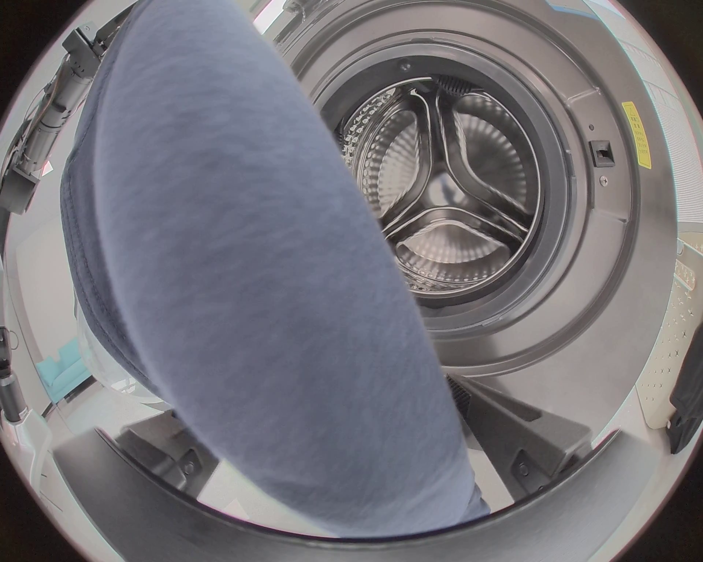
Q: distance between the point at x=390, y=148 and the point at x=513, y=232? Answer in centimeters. 35.7
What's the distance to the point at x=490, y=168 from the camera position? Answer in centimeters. 30.6
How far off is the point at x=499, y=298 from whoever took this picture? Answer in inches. 6.2
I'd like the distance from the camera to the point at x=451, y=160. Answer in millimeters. 339
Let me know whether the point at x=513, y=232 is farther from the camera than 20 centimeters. Yep
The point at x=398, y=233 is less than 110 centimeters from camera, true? Yep
